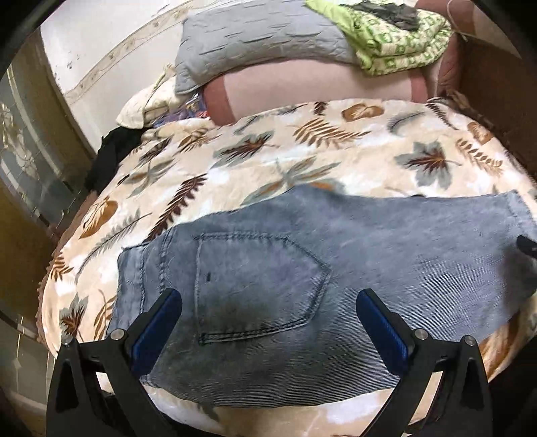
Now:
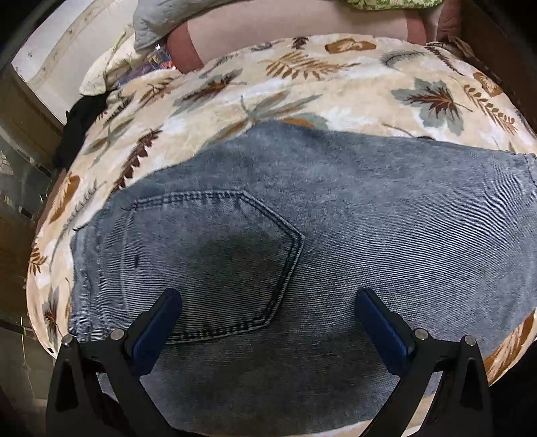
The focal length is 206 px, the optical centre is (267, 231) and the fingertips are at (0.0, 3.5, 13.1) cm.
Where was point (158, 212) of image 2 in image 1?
[224, 244]
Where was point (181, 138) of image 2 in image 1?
[226, 188]
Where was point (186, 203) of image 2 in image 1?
[247, 240]
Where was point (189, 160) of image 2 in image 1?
[243, 209]
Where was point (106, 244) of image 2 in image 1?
[172, 263]
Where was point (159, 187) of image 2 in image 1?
[222, 226]
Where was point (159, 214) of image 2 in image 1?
[225, 246]
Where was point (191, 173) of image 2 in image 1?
[247, 219]
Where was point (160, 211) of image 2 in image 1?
[226, 244]
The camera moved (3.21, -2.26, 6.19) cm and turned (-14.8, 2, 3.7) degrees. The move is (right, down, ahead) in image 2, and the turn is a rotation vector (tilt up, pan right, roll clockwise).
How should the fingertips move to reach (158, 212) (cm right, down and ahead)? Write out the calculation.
Same point in image 1: (224, 244)
Lens distortion: too large to triangulate
Depth by eye ≈ 14.5 cm
Right of the camera ≈ -8.6 cm
Down from the camera ≈ -1.4 cm
Offset = (right, down, depth) - fingertips = (-8.6, -1.4, 14.5) - (0.0, 3.5, 13.1) = (-8.6, -4.9, 1.4) cm
Between the fingers? no
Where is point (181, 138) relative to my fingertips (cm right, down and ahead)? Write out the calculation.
Same point in image 1: (226, 188)
Lens distortion: too large to triangulate
Depth by eye ≈ 25.0 cm
Right of the camera ≈ -12.2 cm
Down from the camera ≈ -13.0 cm
Offset = (right, down, depth) - fingertips = (-12.2, -13.0, 25.0) - (0.0, 3.5, 13.1) = (-12.2, -16.5, 11.9) cm
Between the fingers? no
